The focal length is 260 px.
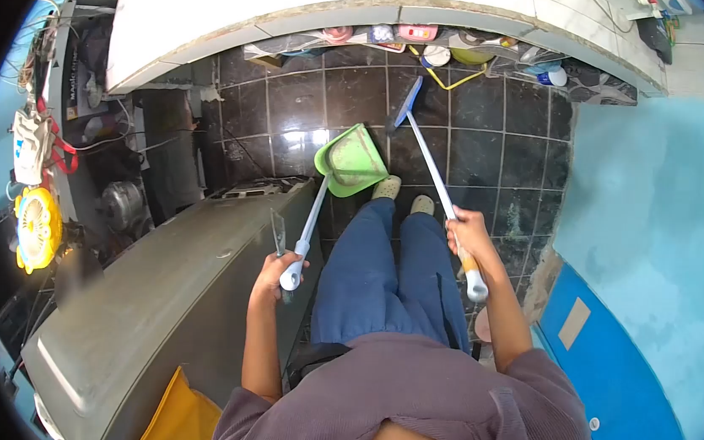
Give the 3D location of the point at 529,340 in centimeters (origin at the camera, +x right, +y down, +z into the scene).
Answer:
(31.2, 21.7, 34.7)

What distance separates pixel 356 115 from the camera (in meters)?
1.17

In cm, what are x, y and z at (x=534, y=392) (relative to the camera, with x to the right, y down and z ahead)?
(17.9, 17.5, 16.9)

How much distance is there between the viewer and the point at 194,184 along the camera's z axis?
1.23 metres

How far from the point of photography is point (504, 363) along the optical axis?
0.34 m

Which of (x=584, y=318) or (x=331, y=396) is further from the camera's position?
(x=584, y=318)

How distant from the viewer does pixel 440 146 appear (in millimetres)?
1194

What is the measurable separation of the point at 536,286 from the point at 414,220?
3.592ft

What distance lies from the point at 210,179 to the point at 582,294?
7.409 ft

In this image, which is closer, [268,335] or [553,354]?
[268,335]

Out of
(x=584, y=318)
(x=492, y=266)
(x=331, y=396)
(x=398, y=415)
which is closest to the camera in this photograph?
(x=398, y=415)

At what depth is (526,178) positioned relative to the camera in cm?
117.8

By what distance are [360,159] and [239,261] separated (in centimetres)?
79.0

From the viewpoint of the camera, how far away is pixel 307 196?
1072mm

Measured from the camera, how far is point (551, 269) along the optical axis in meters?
1.32

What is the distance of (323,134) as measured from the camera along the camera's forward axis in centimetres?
299.5

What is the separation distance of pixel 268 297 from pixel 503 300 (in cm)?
41.9

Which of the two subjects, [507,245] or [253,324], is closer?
[253,324]

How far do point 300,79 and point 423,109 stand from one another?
0.62 m

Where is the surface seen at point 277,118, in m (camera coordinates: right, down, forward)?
(-0.383, -0.512, 1.215)

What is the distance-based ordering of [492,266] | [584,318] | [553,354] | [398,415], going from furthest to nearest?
1. [553,354]
2. [584,318]
3. [492,266]
4. [398,415]

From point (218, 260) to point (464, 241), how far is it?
54.1 cm

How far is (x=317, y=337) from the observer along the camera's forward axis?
0.51 metres
